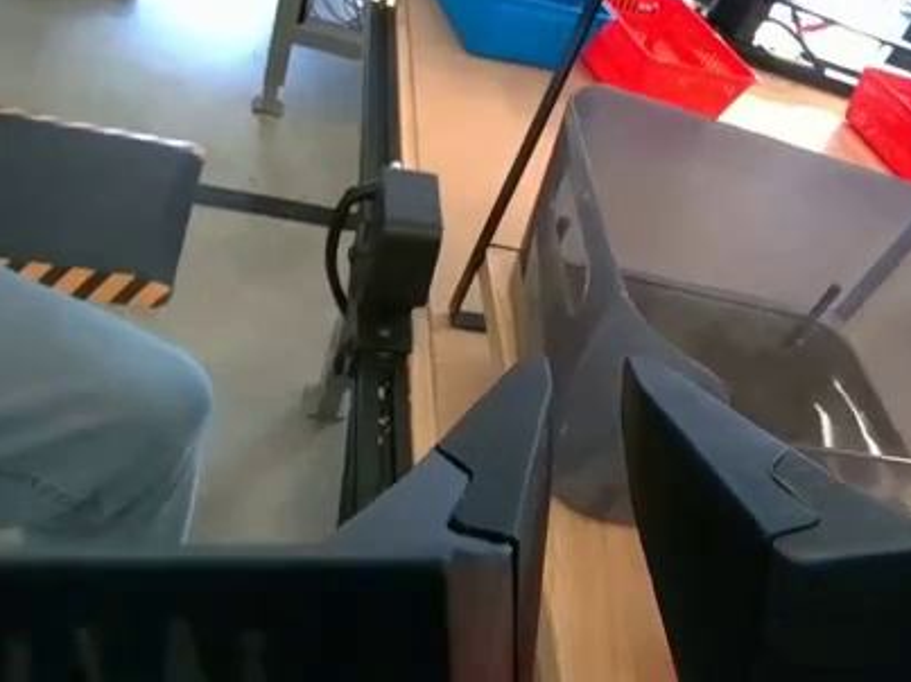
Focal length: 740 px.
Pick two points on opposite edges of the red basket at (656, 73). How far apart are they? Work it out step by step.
True size ≈ 12.9 cm
Edge pixels: (606, 28), (752, 75)
Apparent size = sqrt((752 - 606)^2 + (75 - 28)^2) = 153 px
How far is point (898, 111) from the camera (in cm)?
73.1
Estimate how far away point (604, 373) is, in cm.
23.3
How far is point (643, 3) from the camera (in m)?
0.672
